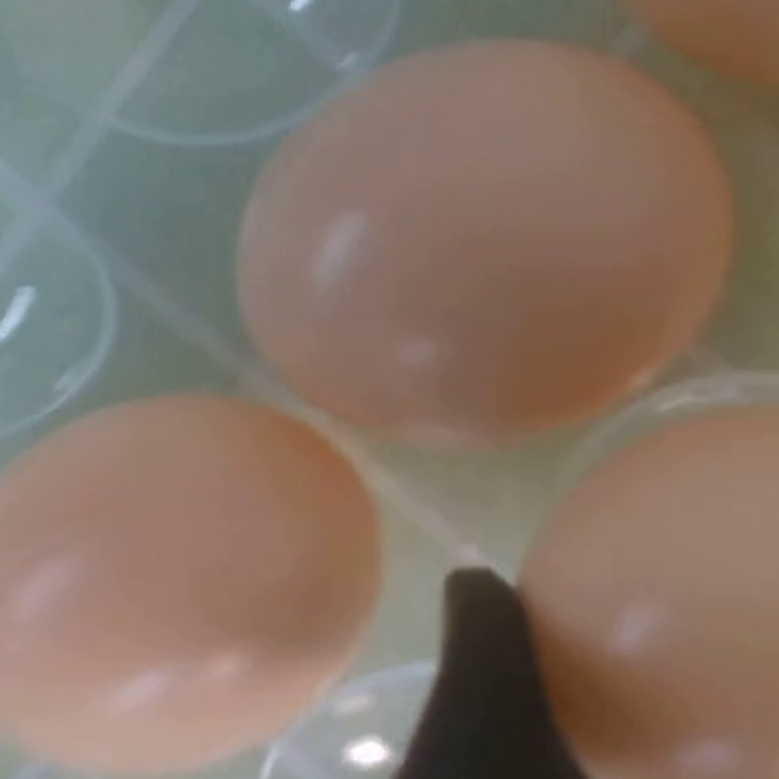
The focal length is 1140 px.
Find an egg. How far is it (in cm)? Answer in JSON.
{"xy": [486, 246], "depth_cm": 11.3}
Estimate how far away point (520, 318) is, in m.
0.114
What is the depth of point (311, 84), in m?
0.148
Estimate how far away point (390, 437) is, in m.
0.129
